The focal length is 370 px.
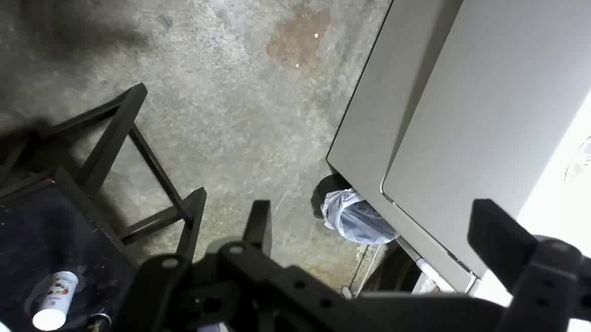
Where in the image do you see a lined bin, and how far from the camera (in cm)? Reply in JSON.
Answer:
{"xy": [358, 218], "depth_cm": 144.6}

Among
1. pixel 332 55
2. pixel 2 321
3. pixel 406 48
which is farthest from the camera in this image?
pixel 332 55

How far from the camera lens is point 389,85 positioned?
117.8 centimetres

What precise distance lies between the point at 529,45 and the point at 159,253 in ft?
4.336

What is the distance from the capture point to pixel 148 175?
132.3cm

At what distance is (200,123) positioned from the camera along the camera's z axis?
1285 millimetres

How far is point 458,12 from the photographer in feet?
3.128

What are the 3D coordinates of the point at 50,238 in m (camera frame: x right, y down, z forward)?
(-0.395, 0.117, 0.607)

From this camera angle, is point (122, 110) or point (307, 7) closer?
point (122, 110)

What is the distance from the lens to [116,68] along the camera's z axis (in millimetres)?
1152

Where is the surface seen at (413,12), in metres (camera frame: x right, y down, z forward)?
(0.369, -0.479, 1.153)

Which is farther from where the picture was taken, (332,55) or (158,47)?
(332,55)

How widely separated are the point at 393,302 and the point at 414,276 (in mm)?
1652

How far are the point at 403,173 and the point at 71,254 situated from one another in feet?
2.548

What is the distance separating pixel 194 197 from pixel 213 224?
19.7 centimetres

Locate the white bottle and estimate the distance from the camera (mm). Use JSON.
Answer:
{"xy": [57, 299], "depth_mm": 585}

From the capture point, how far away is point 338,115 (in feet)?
4.665

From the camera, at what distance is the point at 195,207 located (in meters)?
1.219

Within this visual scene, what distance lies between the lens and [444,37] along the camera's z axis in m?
0.987
